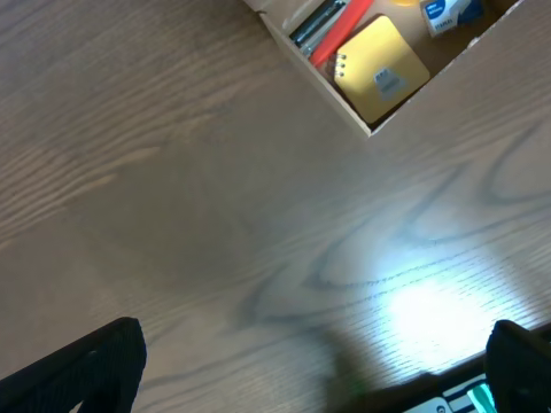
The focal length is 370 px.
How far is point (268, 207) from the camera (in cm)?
41.5
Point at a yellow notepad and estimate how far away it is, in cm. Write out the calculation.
Pixel: (381, 72)
Edges: (351, 37), (401, 101)
Apparent span = √((401 - 351)² + (101 - 37)²) = 81 px
Actual span ≈ 8.1 cm
Depth = focal length · actual span / apparent span = 370 · 8.1 / 81 = 37.0 cm
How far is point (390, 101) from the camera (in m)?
0.376
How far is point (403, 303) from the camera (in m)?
0.415
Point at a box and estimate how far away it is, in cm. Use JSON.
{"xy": [440, 47], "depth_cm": 37.7}
